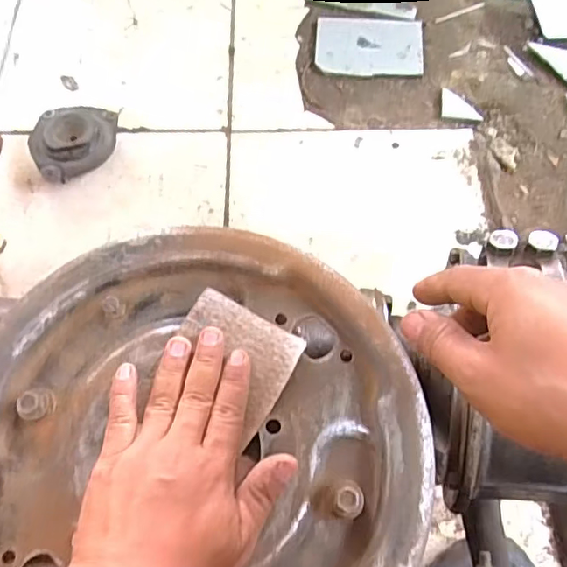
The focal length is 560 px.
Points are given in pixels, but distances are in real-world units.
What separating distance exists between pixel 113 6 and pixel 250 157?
0.396 metres

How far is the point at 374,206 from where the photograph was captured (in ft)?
2.729

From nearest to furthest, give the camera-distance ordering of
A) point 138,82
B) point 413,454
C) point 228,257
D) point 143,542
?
1. point 143,542
2. point 413,454
3. point 228,257
4. point 138,82

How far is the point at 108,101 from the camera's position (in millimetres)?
905

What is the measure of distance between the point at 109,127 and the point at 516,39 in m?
0.694

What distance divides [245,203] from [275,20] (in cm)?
36.2

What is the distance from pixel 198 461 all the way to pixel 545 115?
82.4 centimetres

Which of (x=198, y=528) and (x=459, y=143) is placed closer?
(x=198, y=528)

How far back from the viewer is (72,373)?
1.226 feet

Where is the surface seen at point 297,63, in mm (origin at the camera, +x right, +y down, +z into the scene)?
(24, -370, 936)

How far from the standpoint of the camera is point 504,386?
9.00 inches

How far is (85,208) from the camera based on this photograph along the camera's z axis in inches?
33.10

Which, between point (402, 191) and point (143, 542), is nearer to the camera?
point (143, 542)

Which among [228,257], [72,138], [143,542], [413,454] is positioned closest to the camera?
[143,542]

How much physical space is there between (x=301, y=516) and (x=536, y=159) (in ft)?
2.409

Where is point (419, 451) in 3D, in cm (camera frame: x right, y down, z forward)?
(8.4, 10.4, 34.3)

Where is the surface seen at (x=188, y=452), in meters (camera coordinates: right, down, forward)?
(-0.055, 0.098, 0.322)

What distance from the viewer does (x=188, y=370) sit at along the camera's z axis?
0.362m

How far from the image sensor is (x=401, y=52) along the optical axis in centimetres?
93.3

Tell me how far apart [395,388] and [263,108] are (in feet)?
2.174

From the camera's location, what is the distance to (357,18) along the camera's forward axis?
0.962m

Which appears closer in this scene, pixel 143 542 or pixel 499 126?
pixel 143 542

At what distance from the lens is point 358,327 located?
0.369m
